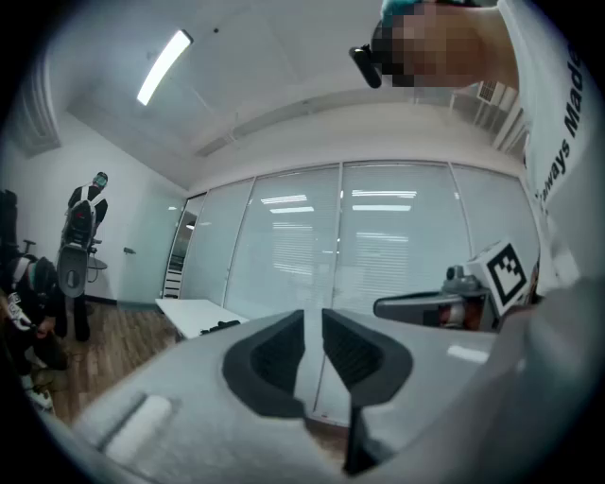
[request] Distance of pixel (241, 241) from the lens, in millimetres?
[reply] 1458 mm or so.
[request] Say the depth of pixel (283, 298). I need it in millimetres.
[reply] Close to 1126 mm.
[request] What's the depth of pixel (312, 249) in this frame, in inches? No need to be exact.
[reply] Estimated at 46 in.
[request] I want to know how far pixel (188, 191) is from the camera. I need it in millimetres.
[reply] About 2334 mm.
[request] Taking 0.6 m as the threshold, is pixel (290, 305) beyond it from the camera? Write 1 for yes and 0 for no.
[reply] 1
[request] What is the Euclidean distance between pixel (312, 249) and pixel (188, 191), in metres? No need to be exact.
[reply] 2.91 m or so.
